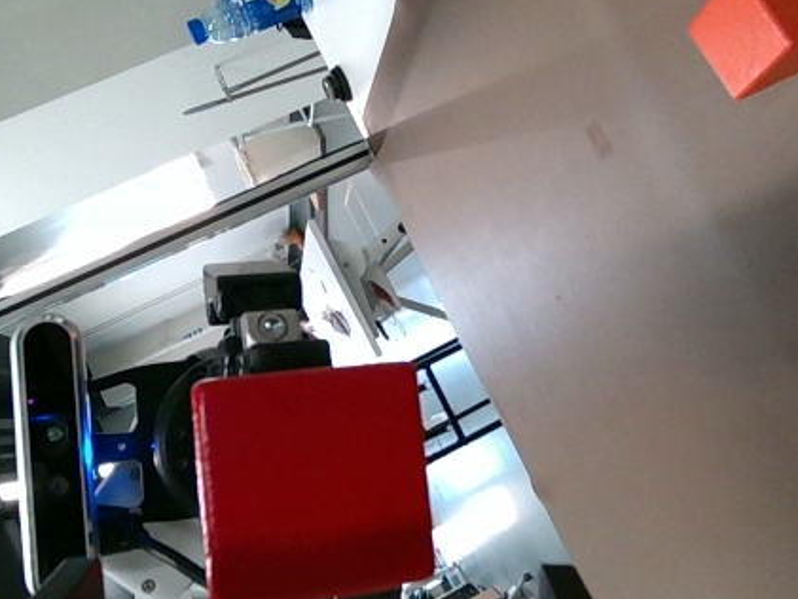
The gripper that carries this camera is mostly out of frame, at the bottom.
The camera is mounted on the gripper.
does the gripper need to shift right to line up with the red block at pixel (781, 8)
Answer yes or no.
Yes.

What's the forward offset of the red block at pixel (781, 8) from the fingertips along the tool axis? Tell me briefly.
The red block at pixel (781, 8): 196 mm.

For the red block at pixel (781, 8), give the up-or-down offset from the gripper's boresight in the wrist image. Tell me briefly.
181 mm up in the tool frame.

